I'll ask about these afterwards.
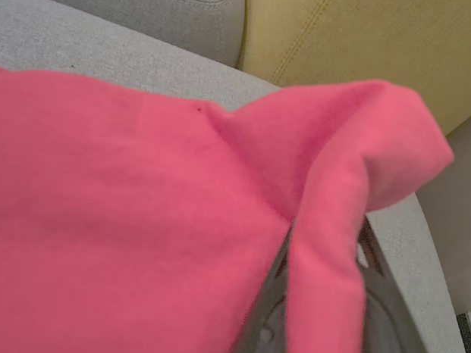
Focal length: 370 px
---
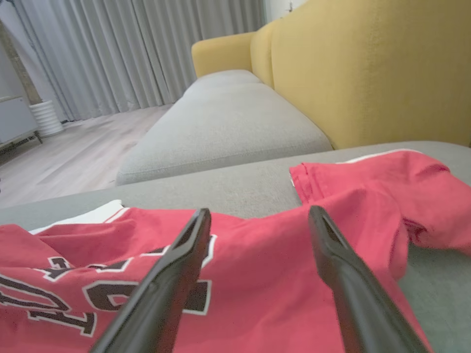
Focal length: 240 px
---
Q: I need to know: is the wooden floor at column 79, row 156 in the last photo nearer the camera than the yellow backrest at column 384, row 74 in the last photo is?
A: no
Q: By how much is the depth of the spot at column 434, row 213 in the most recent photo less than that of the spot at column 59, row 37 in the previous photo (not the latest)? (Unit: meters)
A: 0.111
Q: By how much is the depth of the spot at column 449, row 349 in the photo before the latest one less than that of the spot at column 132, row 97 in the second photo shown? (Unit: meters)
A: 3.341
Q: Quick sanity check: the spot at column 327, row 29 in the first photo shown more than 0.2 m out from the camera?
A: yes
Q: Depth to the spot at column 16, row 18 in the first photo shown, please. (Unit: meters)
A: 0.278
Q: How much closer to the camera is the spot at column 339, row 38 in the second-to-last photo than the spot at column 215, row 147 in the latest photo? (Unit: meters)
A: 0.217
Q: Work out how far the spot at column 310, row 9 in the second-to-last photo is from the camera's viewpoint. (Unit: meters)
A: 0.378
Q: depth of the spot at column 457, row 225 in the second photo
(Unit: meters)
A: 0.164
